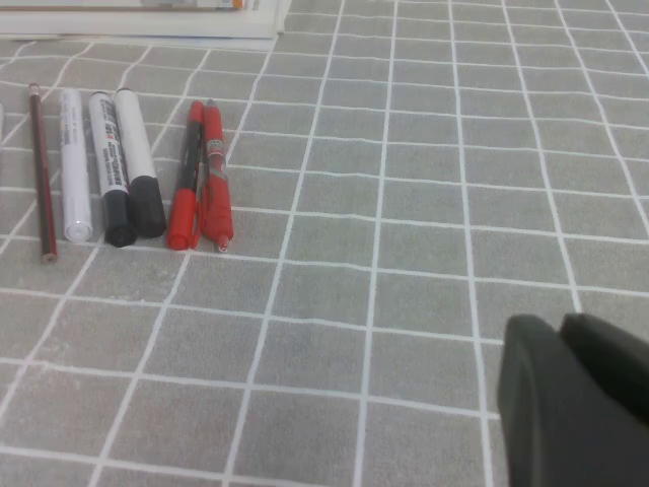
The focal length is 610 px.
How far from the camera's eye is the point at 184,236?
1.028 ft

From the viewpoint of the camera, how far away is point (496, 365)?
0.263 m

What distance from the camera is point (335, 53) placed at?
1.583 feet

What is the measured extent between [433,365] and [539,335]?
0.168m

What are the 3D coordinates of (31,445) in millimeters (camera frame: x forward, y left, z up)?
(236, 109, -75)

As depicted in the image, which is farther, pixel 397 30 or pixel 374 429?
pixel 397 30

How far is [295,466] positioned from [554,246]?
17.8 cm

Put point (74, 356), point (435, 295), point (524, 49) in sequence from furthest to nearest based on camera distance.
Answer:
point (524, 49), point (435, 295), point (74, 356)

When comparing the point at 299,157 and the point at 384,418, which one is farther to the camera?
the point at 299,157

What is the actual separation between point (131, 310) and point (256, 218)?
85 millimetres

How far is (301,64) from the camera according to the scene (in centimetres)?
46.9

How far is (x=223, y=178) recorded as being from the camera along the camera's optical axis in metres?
0.347

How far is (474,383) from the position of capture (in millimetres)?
257

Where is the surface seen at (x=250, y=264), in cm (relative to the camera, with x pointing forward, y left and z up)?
(30.9, 3.3, -0.7)

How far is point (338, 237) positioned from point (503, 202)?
9.8cm

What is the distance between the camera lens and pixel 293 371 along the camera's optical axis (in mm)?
261

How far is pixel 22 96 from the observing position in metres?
0.429

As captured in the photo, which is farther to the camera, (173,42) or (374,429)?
(173,42)

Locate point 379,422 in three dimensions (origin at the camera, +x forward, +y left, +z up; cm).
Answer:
(24.3, -2.5, -6.8)

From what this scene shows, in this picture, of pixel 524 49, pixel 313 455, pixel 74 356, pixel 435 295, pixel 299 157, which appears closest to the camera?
pixel 313 455

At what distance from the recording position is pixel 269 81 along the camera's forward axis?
44.8cm

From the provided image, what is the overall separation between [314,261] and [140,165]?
4.70 inches

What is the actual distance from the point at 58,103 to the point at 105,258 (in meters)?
0.167
